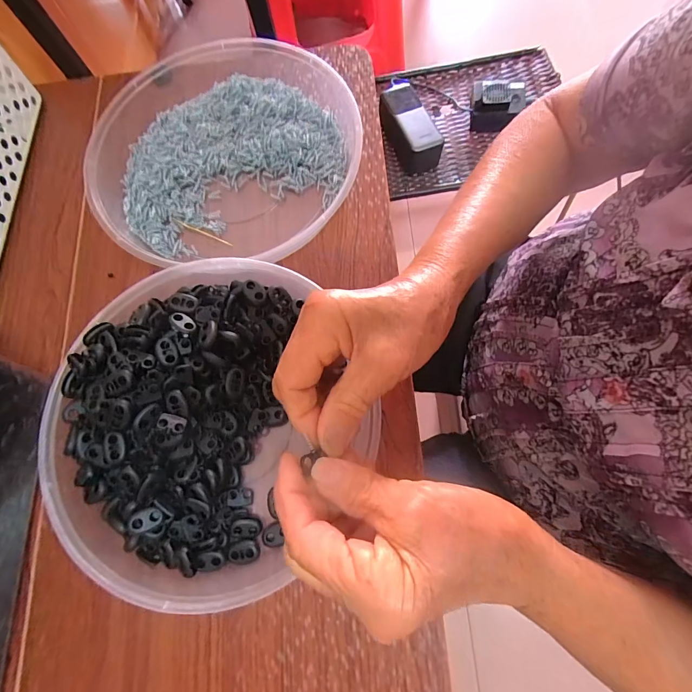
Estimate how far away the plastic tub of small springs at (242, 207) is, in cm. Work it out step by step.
Edge pixels: (86, 153), (362, 153)
Actual size ≈ 24.9 cm
Size in pixels = 362 - 86 = 276 px
Focal length ≈ 370 px
Depth = focal length × actual size / size in pixels = 370 × 24.9 / 276 = 33.4 cm
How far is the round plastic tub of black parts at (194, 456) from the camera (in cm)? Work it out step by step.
Edge pixels: (181, 264), (181, 613)
Actual size ≈ 24.6 cm
Size in pixels = 613 - 264 = 349 px
Depth = focal length × actual size / size in pixels = 370 × 24.6 / 349 = 26.1 cm
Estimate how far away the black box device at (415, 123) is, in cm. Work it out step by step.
Edge pixels: (390, 86), (431, 169)
Actual size ≈ 14.7 cm
Size in pixels = √((431 - 390)² + (169 - 86)²) = 93 px
Depth = focal length × actual size / size in pixels = 370 × 14.7 / 93 = 58.5 cm
